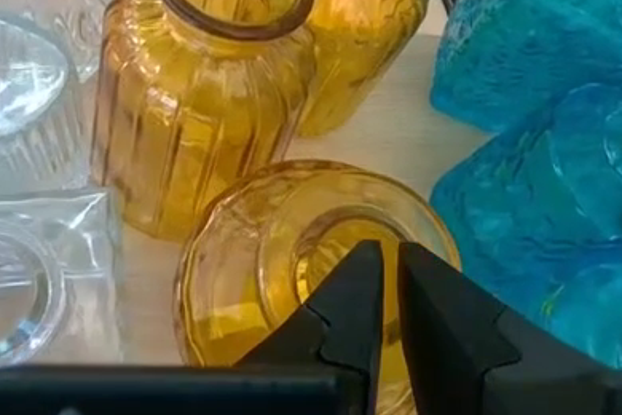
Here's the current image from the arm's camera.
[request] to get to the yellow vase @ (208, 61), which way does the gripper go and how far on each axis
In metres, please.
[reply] left by 0.044; up by 0.038; forward by 0.030
